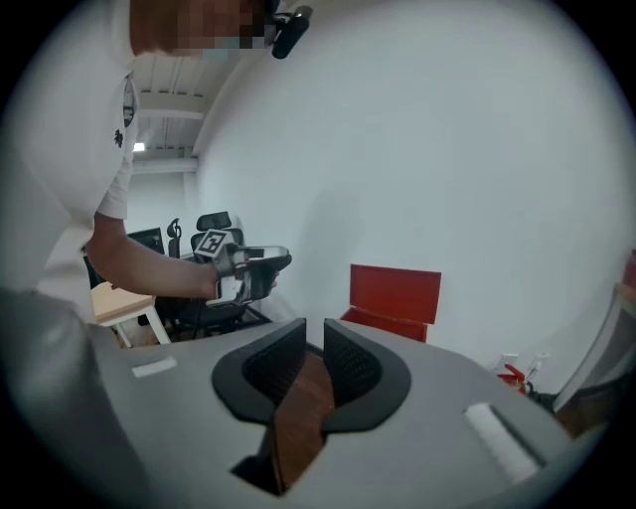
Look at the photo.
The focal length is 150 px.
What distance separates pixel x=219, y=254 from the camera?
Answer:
Approx. 0.247m.
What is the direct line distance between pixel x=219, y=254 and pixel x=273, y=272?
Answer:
Approx. 0.112m.
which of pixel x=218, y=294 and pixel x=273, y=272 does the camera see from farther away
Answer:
Pixel x=273, y=272.
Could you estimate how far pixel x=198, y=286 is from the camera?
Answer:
Approx. 0.236m.
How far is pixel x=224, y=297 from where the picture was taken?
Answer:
Approx. 0.236m.
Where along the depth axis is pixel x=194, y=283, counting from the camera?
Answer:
Approx. 0.232m.
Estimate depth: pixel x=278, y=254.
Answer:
Approx. 0.282m.
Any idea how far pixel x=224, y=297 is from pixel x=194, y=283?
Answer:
Approx. 0.069m.
